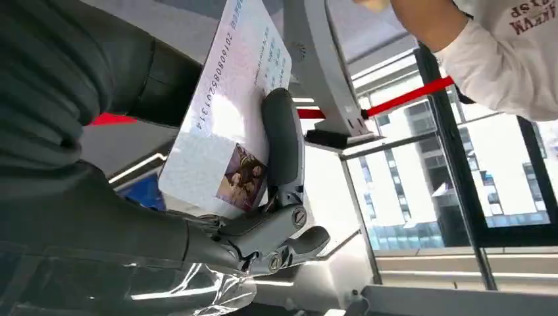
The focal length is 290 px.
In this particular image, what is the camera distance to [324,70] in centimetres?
135.2

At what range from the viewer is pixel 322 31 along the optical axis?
1.419 meters

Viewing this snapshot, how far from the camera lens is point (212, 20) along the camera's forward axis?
6.035 ft

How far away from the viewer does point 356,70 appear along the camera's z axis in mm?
3632

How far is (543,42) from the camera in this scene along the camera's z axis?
58.8 cm

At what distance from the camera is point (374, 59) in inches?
137.65

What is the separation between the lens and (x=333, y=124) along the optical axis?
1.355m

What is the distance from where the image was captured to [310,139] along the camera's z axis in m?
1.322

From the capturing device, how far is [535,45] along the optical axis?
59.4cm
